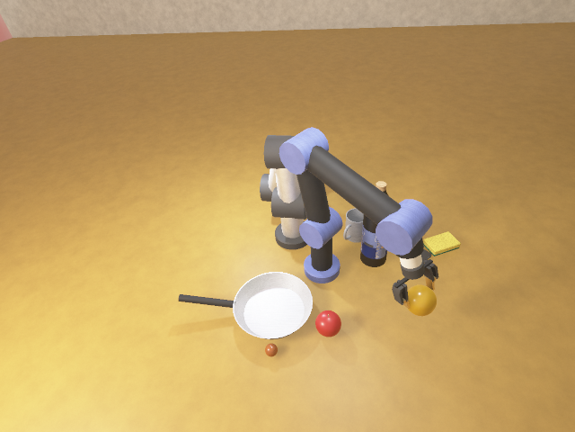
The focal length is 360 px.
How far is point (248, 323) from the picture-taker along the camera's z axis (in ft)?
3.532

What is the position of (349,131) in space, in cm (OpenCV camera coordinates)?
(33.6, -45.8, 195.7)

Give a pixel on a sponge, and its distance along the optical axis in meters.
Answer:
(441,243), 1.239 meters

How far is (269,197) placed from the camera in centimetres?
133.2

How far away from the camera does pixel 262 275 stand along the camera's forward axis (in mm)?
1166

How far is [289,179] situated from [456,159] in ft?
3.140

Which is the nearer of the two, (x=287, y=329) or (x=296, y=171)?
(x=296, y=171)

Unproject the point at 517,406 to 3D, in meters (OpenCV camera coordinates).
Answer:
(0.547, 0.451, 0.852)

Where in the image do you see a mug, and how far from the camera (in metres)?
(353, 227), 1.264 metres

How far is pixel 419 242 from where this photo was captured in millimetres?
824

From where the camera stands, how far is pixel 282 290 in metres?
1.162

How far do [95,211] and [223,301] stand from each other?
860 mm

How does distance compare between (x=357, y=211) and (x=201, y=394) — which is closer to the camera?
(x=201, y=394)

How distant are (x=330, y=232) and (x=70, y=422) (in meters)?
0.832

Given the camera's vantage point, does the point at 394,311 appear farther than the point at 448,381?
Yes

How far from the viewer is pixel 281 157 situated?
96.1 centimetres

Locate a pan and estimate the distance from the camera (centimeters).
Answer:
[267, 305], 112.1 centimeters

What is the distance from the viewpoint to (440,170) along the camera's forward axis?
1613 mm

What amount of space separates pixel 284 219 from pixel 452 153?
97.2 cm

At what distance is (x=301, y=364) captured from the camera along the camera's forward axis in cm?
97.2
